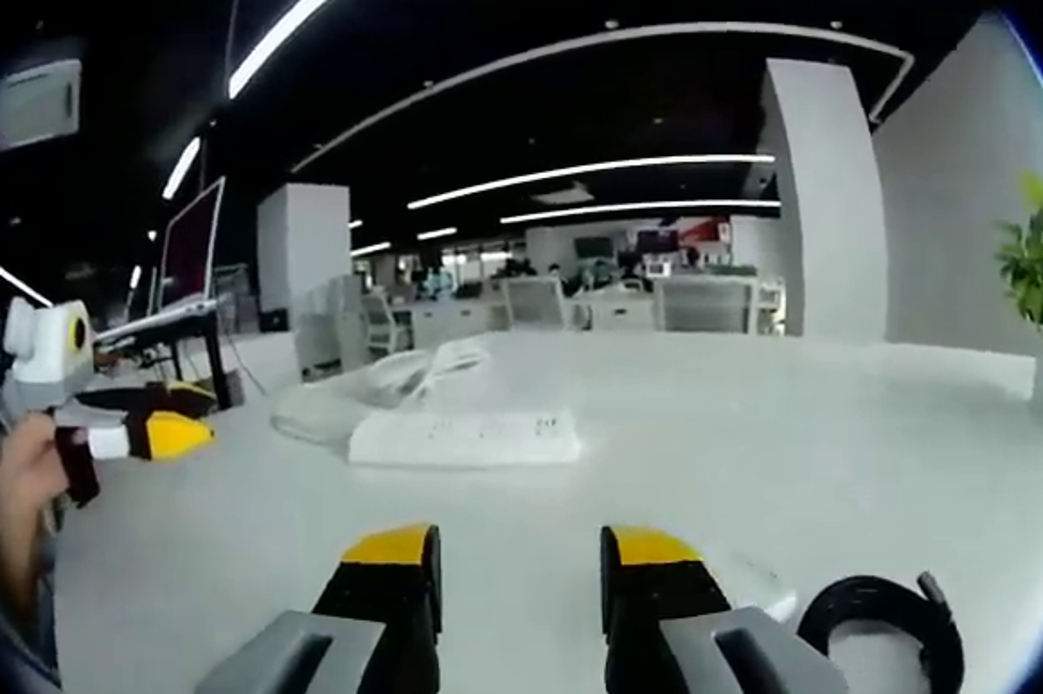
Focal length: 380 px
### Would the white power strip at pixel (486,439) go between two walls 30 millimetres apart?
no

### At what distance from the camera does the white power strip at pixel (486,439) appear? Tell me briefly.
The depth of the white power strip at pixel (486,439) is 315 millimetres.

